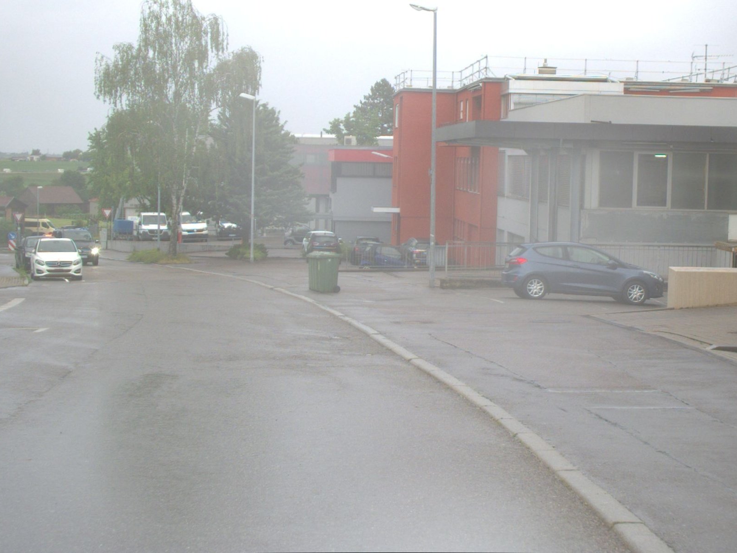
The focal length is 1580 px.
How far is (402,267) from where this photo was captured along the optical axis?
213 feet

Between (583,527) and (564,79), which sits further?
(564,79)

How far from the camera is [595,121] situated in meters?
53.4

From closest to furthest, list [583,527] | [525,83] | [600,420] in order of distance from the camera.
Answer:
1. [583,527]
2. [600,420]
3. [525,83]

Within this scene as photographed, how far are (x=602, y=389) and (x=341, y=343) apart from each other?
27.2 ft

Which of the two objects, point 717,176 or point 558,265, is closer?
point 558,265

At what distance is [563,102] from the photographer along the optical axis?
196ft

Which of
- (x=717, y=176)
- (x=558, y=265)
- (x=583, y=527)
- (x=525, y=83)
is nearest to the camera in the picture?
(x=583, y=527)

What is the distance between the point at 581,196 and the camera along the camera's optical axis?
56.0 metres

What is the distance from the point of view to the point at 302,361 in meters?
20.1

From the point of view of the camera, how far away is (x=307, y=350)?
74.6 feet

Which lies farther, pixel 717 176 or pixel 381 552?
pixel 717 176

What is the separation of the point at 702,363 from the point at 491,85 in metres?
60.0

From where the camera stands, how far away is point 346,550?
7937 millimetres

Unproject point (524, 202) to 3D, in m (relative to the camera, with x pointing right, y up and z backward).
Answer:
(6.98, 3.27, -70.58)

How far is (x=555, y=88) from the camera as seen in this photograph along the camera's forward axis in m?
71.6

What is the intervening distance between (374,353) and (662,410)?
26.3ft

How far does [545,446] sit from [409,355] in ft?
31.2

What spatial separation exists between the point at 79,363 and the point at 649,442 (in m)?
9.83

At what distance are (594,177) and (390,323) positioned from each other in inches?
1057

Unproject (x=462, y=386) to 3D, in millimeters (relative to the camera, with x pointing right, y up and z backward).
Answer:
(973, -1135, -16357)

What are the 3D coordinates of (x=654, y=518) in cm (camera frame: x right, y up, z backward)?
(156, -131, -861)

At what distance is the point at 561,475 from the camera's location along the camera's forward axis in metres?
10.5
